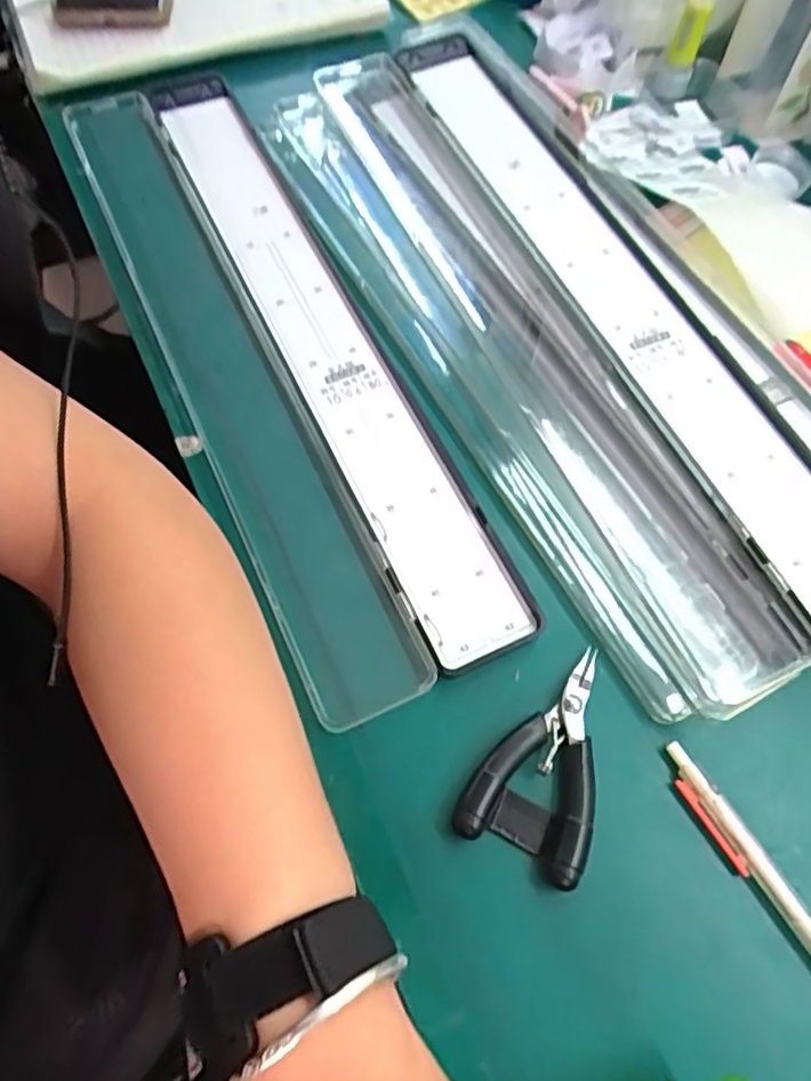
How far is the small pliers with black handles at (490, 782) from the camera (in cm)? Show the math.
Endpoints: (594, 649), (494, 834)
True size ≈ 8.9 cm
Size in the image = sqrt((594 - 494)^2 + (834 - 649)^2) = 210 px
Focal length ≈ 690 px
Depth = focal length * true size / size in the image = 690 * 8.9 / 210 = 29.2 cm
